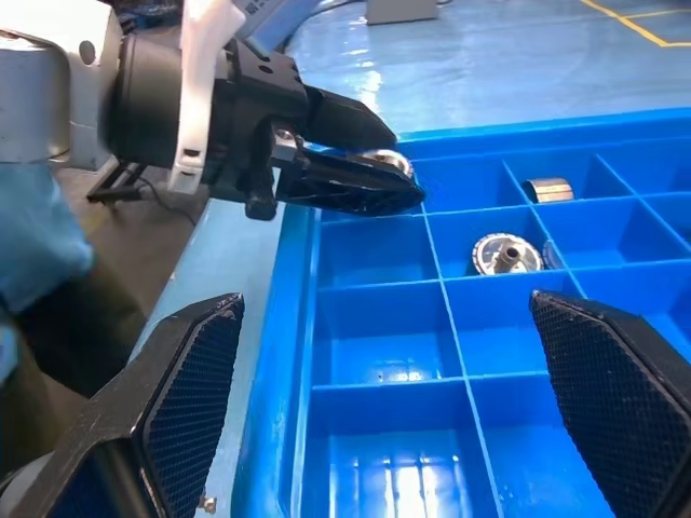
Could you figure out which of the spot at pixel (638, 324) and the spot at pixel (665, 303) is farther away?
the spot at pixel (665, 303)
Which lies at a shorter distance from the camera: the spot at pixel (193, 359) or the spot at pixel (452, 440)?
the spot at pixel (193, 359)
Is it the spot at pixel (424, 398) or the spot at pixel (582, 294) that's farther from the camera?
the spot at pixel (582, 294)
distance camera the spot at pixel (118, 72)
~15.7 centimetres
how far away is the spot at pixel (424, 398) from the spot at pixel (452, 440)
~3.0 centimetres
